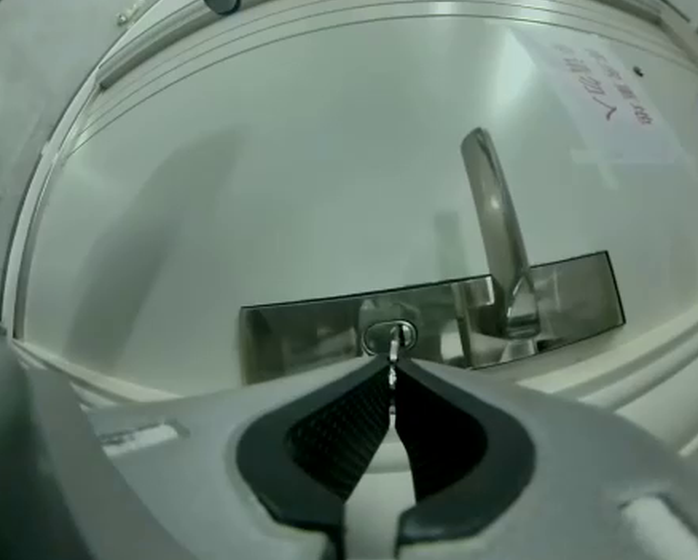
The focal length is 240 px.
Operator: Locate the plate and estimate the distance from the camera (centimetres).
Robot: x=313, y=329, 19.0 centimeters
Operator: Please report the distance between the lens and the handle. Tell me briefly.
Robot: About 11.7 centimeters from the camera.
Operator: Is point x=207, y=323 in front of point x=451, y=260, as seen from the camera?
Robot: No
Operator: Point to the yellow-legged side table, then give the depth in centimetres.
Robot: I don't see the yellow-legged side table anywhere in the frame.
